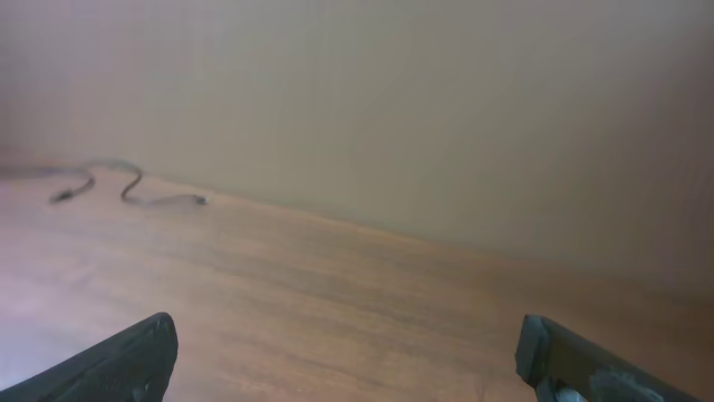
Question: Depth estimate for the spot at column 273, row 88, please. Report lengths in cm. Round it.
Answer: Roughly 63 cm.

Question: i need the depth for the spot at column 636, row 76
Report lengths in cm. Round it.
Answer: Roughly 50 cm.

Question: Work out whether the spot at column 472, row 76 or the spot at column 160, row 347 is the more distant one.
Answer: The spot at column 472, row 76.

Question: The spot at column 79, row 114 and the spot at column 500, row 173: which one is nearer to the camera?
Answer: The spot at column 500, row 173.

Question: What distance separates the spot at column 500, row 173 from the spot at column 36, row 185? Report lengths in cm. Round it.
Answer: Roughly 80 cm.

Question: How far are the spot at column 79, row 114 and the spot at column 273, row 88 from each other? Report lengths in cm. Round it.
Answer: Roughly 44 cm.

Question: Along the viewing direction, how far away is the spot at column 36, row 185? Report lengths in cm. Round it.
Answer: Roughly 63 cm.

